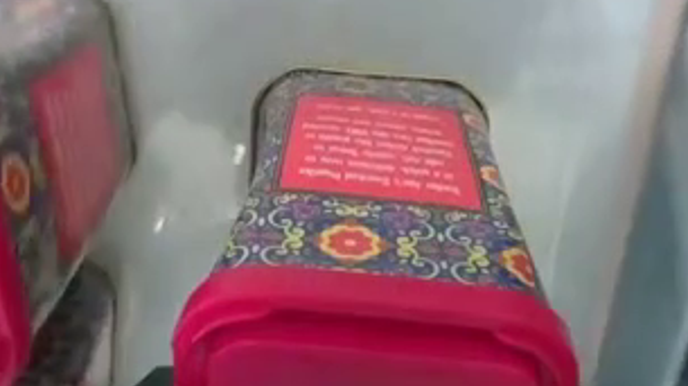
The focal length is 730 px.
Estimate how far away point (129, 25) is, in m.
0.16
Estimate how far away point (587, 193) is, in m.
0.18
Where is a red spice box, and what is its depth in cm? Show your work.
Location: (373, 378)
Opposite edges: (174, 344), (578, 375)
Size in pixels = sqrt((578 - 174)^2 + (375 - 344)^2) = 405 px
Real size: about 4.6 cm
Depth = focal length * real size / size in pixels = 730 * 4.6 / 405 = 8.3 cm
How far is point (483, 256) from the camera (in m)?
0.09
